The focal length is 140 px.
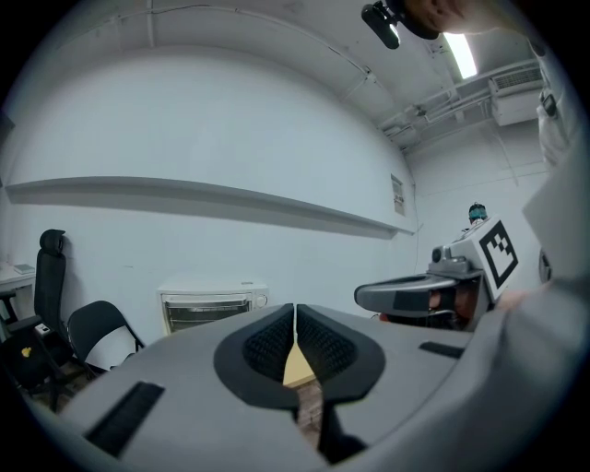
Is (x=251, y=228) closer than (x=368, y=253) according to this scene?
Yes

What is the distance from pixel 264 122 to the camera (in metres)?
0.836

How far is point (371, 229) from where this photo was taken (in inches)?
61.52

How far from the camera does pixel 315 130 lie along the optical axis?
1.067 meters

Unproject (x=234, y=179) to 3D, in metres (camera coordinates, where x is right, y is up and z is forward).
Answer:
(-0.346, 0.322, 0.729)

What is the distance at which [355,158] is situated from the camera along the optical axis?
130.3 cm

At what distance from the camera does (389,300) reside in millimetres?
112

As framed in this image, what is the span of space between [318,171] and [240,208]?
65.9 centimetres

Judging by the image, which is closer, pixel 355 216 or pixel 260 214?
pixel 260 214

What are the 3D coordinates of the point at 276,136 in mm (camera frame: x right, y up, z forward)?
(-137, 711, 876)

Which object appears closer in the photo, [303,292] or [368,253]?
[303,292]

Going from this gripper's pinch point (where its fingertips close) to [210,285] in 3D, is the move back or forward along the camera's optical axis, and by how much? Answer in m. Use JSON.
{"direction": "forward", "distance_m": 0.368}

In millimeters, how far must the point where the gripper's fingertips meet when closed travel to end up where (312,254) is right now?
1044

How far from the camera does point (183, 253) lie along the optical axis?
705 mm

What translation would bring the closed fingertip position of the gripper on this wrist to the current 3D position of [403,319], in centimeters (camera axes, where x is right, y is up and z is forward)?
(10.5, -3.4, 0.0)

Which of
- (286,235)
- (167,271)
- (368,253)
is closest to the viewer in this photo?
(167,271)

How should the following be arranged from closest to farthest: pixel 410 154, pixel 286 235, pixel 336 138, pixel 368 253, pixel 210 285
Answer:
pixel 210 285 → pixel 286 235 → pixel 336 138 → pixel 368 253 → pixel 410 154

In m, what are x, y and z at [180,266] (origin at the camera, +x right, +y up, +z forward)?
(-0.692, -0.190, 0.689)

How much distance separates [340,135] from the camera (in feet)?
4.042

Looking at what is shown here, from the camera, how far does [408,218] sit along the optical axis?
6.307ft

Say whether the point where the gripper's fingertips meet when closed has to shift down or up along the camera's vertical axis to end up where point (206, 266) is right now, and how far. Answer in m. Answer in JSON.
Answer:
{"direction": "down", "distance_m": 0.142}

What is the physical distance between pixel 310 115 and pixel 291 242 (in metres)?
1.187

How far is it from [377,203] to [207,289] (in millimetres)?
1688

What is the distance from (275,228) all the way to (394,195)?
5.981ft

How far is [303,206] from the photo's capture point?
3.416 feet

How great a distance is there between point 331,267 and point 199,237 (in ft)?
3.503

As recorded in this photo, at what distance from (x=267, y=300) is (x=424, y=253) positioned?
8.977ft
